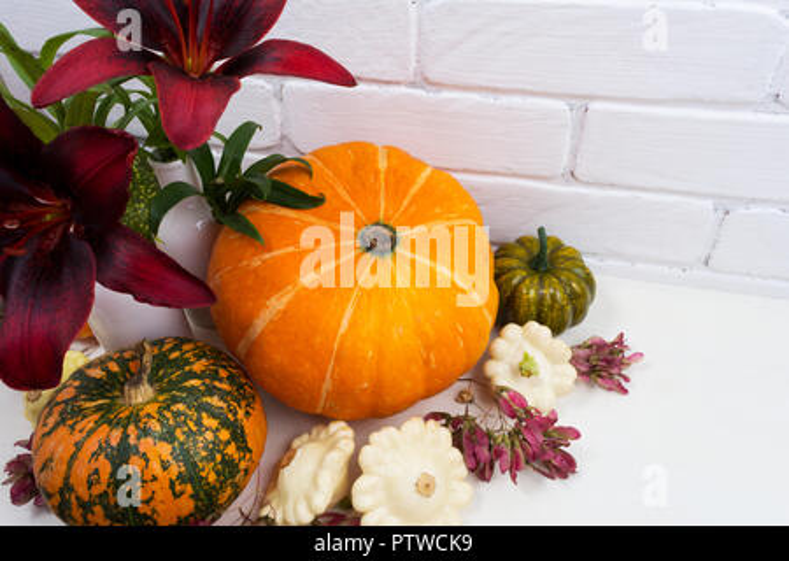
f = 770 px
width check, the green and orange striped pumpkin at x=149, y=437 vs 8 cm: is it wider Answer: Yes.
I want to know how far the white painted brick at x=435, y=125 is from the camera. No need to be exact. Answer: It's 65 cm away.
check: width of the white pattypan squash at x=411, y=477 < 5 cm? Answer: No.
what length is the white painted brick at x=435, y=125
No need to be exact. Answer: It comes to about 24 cm.
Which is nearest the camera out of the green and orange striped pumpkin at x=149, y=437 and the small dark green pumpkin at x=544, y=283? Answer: The green and orange striped pumpkin is closest.
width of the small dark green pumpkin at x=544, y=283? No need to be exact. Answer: About 9 cm.
